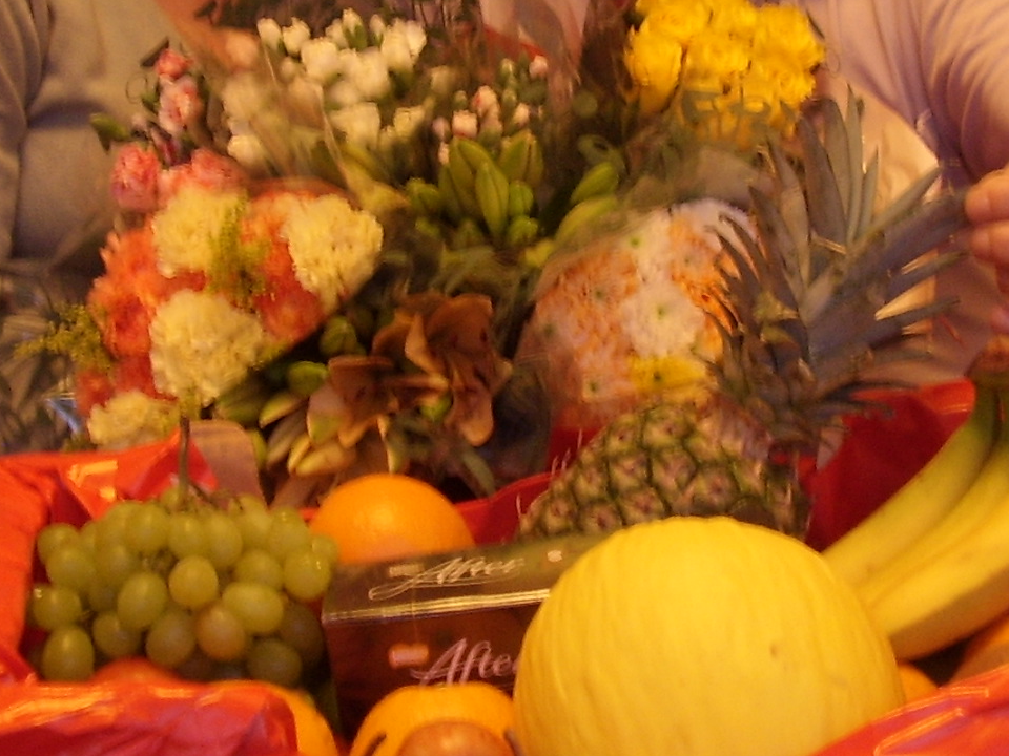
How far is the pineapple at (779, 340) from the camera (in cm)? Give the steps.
Opposite edges: (855, 96), (561, 535)
Physical size ≈ 25.5 cm
Size in pixels = √((855 - 561)² + (535 - 96)²) = 528 px
Focal length ≈ 1860 px
Distance from the camera = focal length × physical size / size in pixels = 1860 × 25.5 / 528 = 89.8 cm
